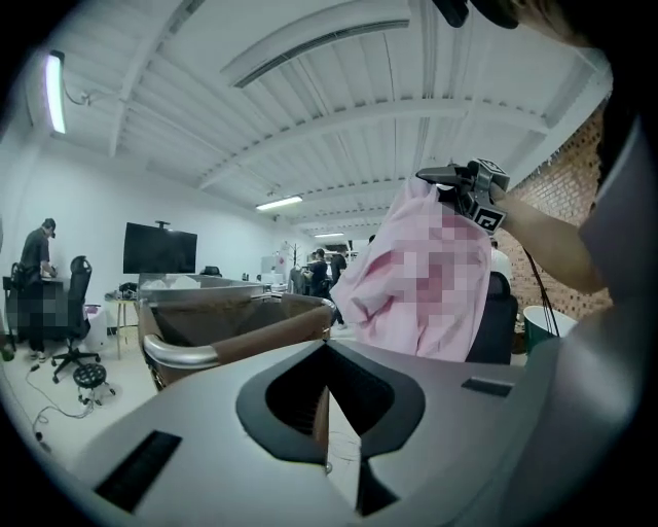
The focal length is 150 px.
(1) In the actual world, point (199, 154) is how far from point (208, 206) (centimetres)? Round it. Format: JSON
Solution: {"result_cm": 123}
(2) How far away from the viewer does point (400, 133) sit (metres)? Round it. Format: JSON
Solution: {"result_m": 1.60}
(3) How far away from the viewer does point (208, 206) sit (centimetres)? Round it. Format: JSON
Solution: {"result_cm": 279}
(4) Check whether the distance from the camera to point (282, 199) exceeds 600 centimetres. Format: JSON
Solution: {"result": false}
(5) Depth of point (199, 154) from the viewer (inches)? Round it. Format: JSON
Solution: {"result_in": 71}
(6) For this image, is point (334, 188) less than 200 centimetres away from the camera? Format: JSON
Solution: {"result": false}
